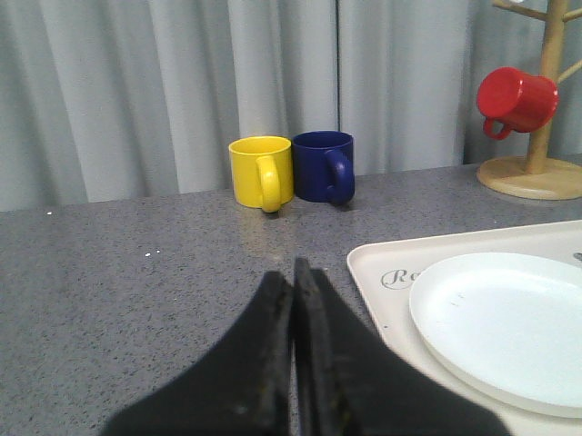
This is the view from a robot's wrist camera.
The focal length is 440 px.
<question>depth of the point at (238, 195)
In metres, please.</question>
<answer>0.641 metres</answer>
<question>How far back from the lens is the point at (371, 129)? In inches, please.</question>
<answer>27.2 inches</answer>
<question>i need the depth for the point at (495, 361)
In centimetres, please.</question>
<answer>33.7 centimetres</answer>
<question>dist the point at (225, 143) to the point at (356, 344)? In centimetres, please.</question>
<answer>65.3 centimetres</answer>
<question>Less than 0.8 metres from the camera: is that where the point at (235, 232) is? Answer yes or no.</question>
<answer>Yes</answer>
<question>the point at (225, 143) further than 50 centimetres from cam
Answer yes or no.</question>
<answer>Yes</answer>
